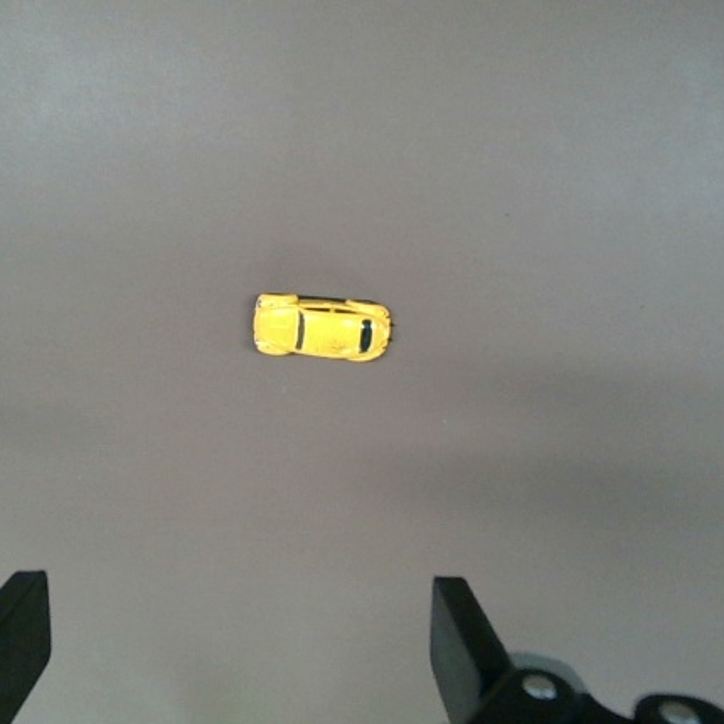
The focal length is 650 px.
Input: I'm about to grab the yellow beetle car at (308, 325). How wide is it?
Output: 4.6 centimeters
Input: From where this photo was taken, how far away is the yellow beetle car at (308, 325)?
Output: 49.0 centimeters
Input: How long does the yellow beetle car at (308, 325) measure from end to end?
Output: 10.3 centimeters
